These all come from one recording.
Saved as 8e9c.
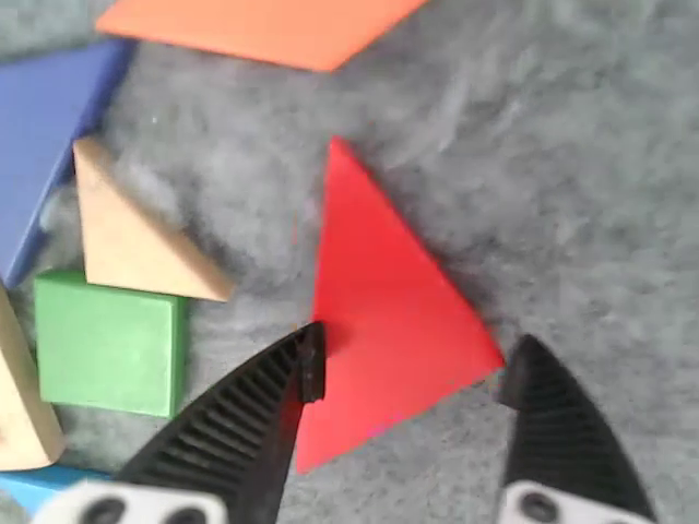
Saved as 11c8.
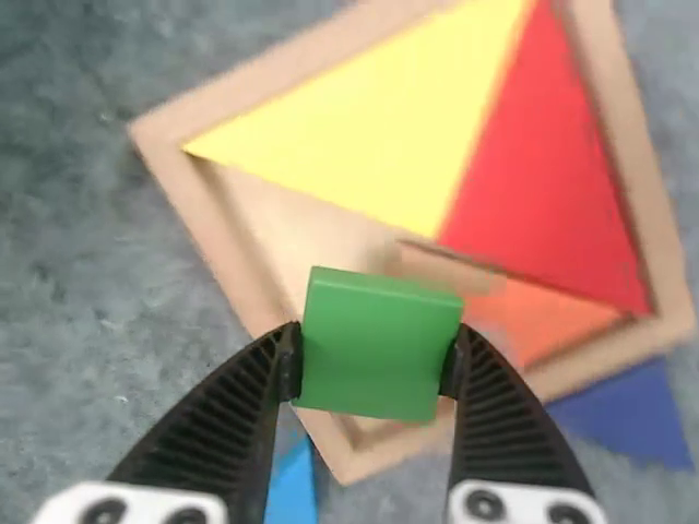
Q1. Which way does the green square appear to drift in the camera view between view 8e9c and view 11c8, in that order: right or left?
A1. Right.

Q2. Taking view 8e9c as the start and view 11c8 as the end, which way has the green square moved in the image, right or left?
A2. Right.

